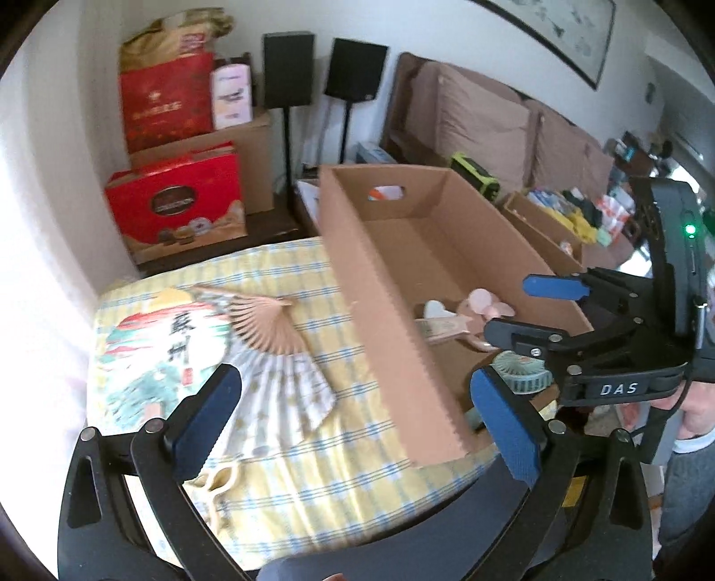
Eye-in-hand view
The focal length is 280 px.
Along the viewing direction, how far away is the point at (355, 152)?
Around 1097 millimetres
I wonder if the point at (417, 128) is further away from the camera than the point at (229, 359). True or false?
True
Find which of the point at (492, 279) and the point at (358, 345) lies farther from the camera.
The point at (492, 279)
Between the point at (230, 169) and the point at (376, 487), what's closest to the camera?
The point at (376, 487)
I need the actual distance from the point at (230, 169) to the point at (492, 279), not the on-screen one.
Around 555 millimetres
